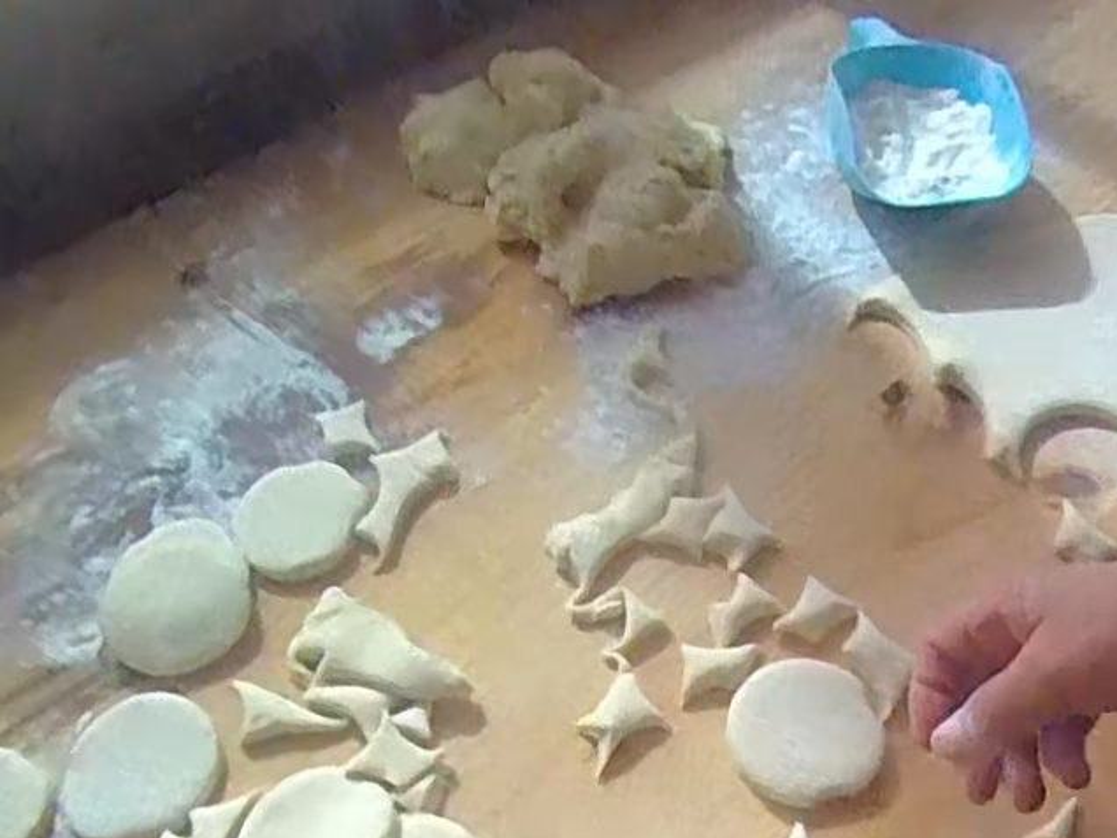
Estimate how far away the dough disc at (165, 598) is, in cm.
57.5
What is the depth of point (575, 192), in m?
0.701
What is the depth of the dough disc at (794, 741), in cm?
52.3
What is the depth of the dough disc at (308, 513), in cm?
60.3
